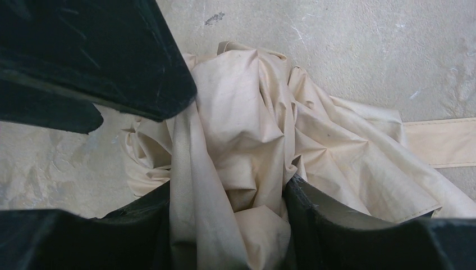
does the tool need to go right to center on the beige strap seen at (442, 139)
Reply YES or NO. YES
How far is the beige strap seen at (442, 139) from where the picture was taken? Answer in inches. 5.8 inches
